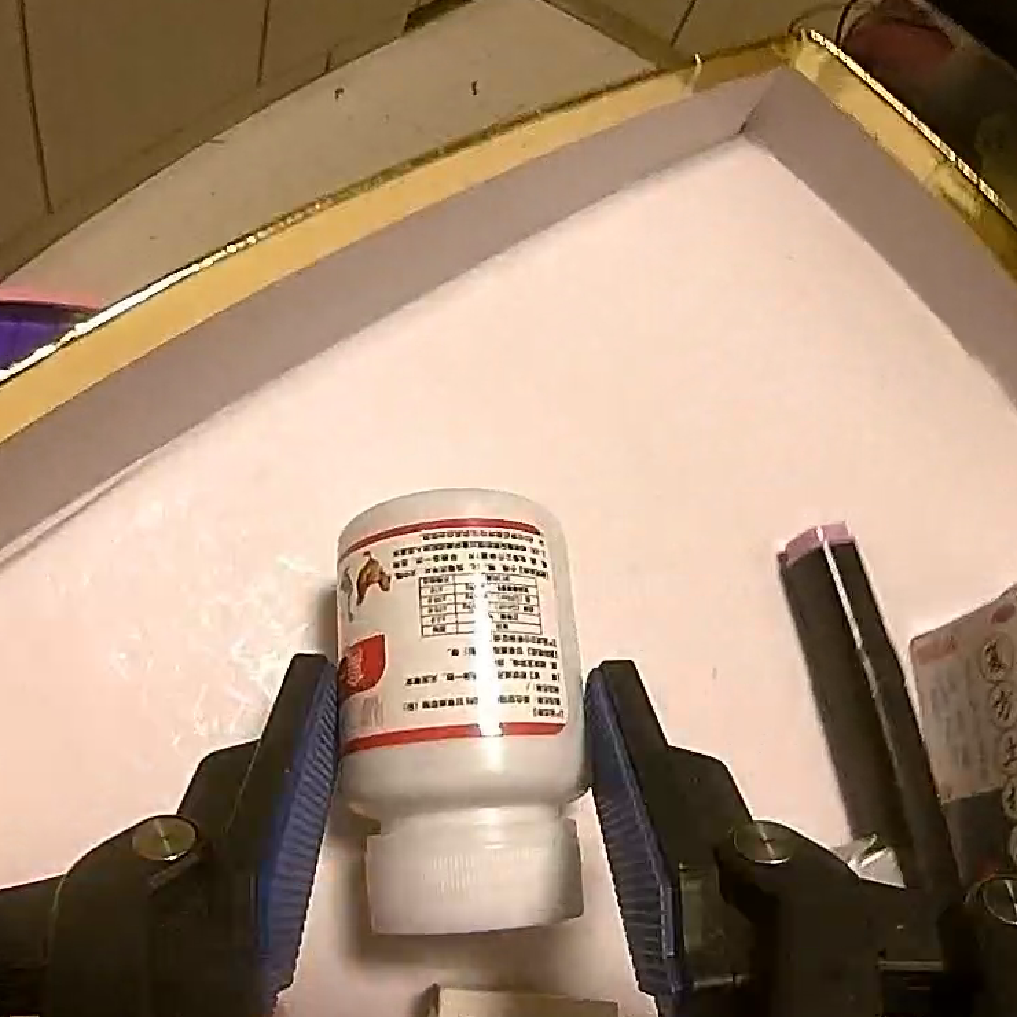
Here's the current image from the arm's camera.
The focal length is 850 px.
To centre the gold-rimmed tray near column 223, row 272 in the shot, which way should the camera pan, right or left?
Left

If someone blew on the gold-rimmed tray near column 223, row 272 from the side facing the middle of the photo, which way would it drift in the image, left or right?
Left

